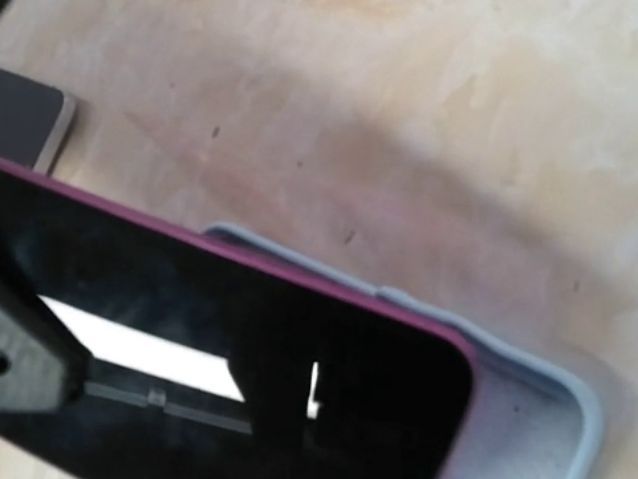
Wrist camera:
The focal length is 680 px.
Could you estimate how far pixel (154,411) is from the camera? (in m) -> 0.155 m
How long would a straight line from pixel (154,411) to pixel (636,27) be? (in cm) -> 16.6 cm
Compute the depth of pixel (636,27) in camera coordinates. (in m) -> 0.179 m
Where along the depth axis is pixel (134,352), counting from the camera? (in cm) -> 15.4 cm
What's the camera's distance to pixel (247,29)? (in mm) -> 273 mm
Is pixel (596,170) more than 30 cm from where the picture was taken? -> no
